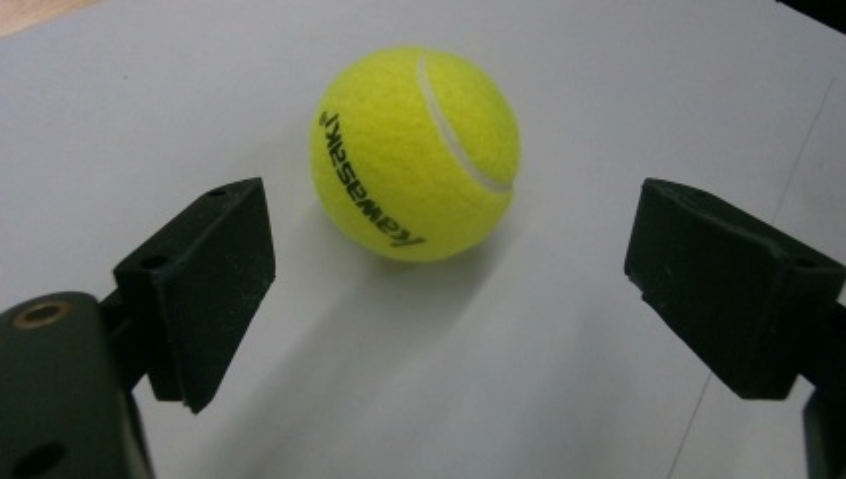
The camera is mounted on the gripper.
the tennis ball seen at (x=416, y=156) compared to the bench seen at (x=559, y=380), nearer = The tennis ball
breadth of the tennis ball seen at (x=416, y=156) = 2.4in
